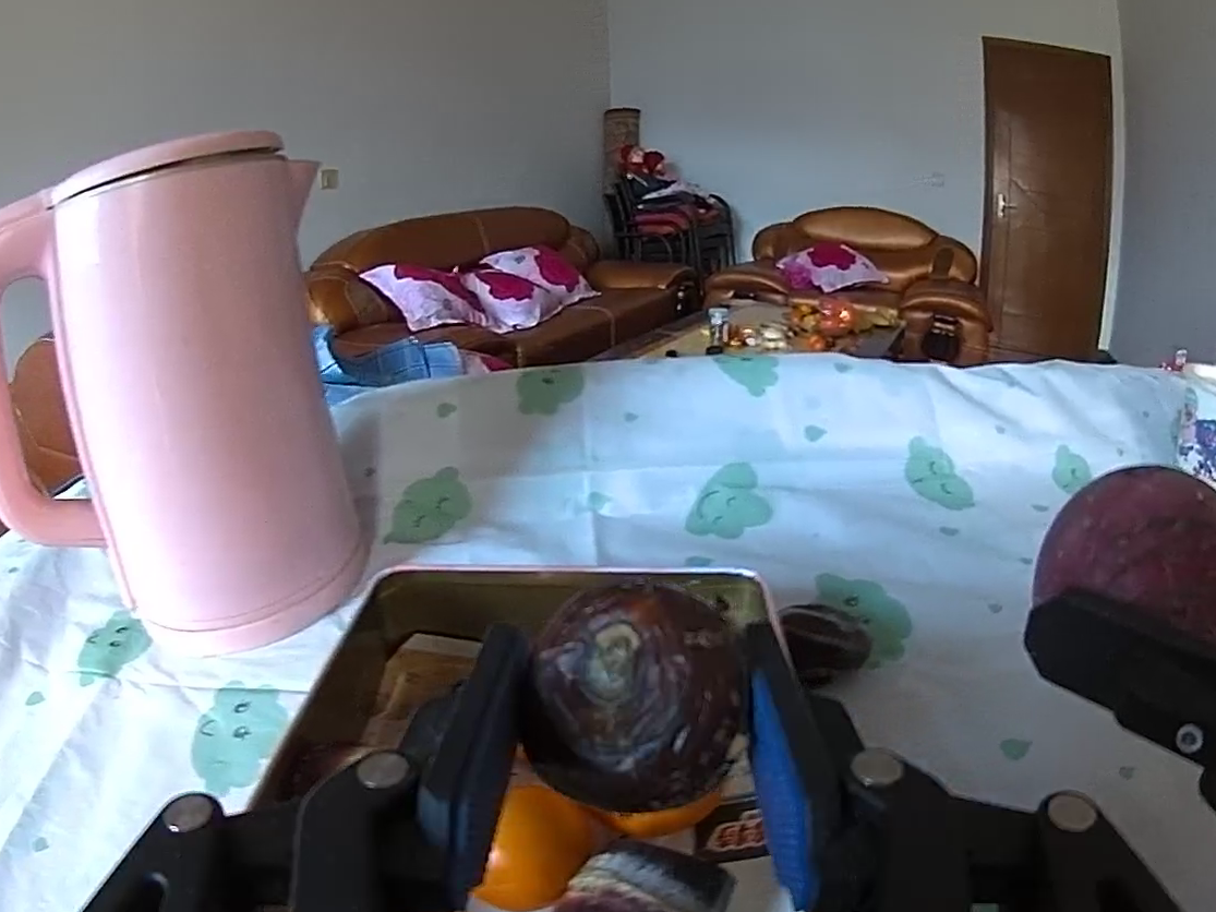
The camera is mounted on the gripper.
1. Moving straight from the camera at a steady speed, which of the pink kettle near column 160, row 252 or the matching armchair near column 930, row 267 would be reached sooner?
the pink kettle
2. If the pink kettle near column 160, row 252 were put where the matching armchair near column 930, row 267 is and the matching armchair near column 930, row 267 where the pink kettle near column 160, row 252 is, would the matching armchair near column 930, row 267 be moving toward the camera?
yes
3. If the matching armchair near column 930, row 267 is dragged toward the dark brown round fruit near column 634, row 685, which side of the matching armchair near column 930, row 267 leads, left or right?
left
4. Which side edge of the image, right or left, would the pink kettle near column 160, row 252 reach if pushed sideways along the longest route out?
right
5. If a plate must go to the right of both the dark brown round fruit near column 634, row 685 and the matching armchair near column 930, row 267 in the image, which one must it go beside, the dark brown round fruit near column 634, row 685 or the matching armchair near column 930, row 267?
the matching armchair
